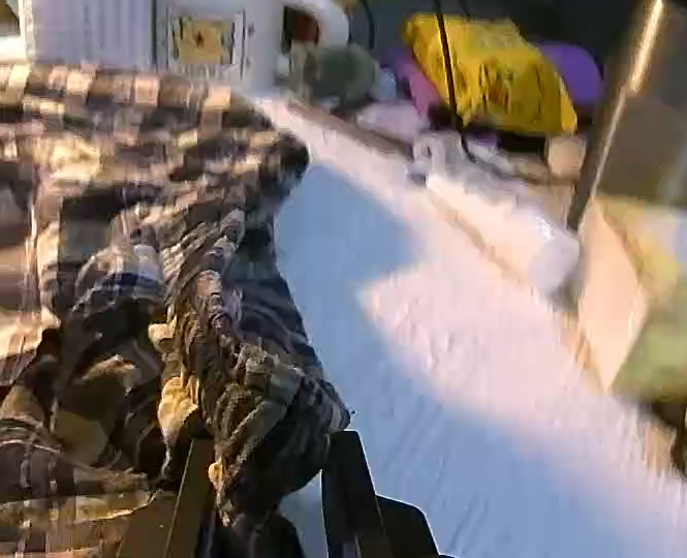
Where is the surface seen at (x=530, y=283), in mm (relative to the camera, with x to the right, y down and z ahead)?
(92, 2, 305)

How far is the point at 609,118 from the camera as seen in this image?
0.313 meters

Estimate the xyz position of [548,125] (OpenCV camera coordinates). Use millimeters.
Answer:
(143, -105, 419)

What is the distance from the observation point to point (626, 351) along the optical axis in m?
0.240

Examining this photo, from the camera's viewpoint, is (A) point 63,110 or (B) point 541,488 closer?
(B) point 541,488

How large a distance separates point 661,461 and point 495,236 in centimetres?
13.8

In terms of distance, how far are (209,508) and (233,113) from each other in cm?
25.0

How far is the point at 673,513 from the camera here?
0.700 feet

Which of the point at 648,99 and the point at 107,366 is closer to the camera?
the point at 107,366

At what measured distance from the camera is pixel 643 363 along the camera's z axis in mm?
241

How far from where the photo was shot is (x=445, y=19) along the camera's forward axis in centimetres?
45.1

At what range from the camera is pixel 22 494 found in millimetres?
135

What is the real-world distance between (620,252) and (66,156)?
0.820ft

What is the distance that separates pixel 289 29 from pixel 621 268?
320 mm

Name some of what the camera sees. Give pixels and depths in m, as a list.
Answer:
- mug [221,25]: 0.415 m

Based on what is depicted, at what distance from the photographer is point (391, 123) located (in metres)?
0.419

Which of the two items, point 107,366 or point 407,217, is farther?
point 407,217

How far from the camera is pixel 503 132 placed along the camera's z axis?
0.429 meters
